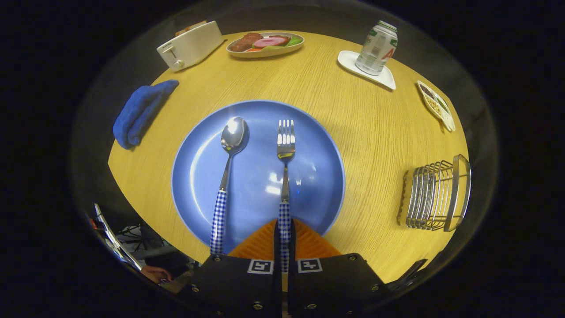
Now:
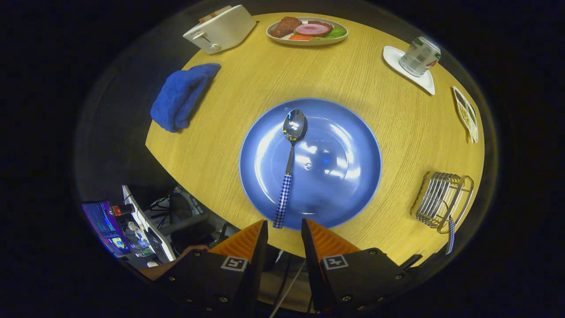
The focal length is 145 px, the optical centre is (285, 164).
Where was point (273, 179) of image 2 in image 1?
[210, 197]
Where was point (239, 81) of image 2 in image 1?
[190, 95]
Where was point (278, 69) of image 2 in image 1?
[228, 81]
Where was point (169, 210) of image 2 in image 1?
[142, 238]
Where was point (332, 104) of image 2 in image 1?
[275, 104]
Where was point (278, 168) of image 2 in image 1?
[214, 184]
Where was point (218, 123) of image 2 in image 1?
[164, 138]
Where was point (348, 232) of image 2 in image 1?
hidden
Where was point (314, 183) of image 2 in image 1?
[262, 198]
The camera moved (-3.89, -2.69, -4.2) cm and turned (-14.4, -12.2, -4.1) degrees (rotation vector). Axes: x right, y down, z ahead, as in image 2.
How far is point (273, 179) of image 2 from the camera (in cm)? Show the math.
In image 1: (210, 197)
Lens distortion: too large to triangulate
Depth by eye ≈ 22.0 cm
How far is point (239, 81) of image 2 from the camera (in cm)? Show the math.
In image 1: (190, 95)
Lens distortion: too large to triangulate
Depth by eye ≈ 24.7 cm
